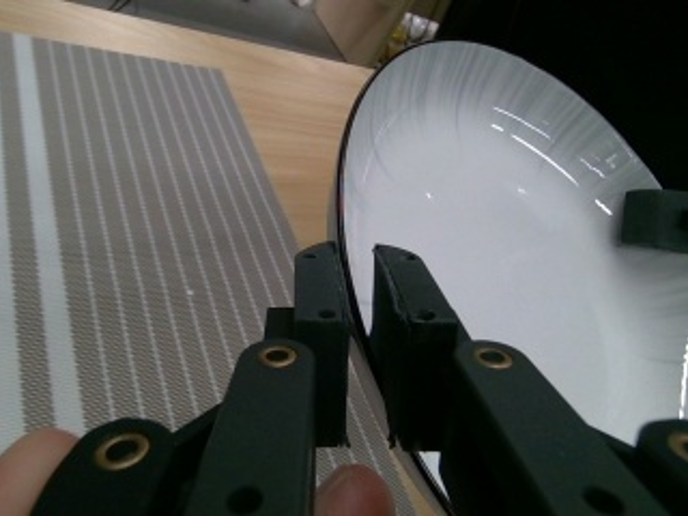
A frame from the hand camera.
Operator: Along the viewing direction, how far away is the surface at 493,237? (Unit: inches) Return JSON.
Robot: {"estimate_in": 7.1}
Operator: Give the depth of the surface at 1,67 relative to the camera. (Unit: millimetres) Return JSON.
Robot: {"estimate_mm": 294}
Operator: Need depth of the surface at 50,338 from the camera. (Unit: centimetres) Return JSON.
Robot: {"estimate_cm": 21.3}
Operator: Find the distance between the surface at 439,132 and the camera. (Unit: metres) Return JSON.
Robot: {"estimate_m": 0.182}
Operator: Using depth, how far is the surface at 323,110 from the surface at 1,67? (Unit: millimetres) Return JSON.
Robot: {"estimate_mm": 269}
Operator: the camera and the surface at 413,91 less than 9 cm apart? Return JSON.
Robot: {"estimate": false}
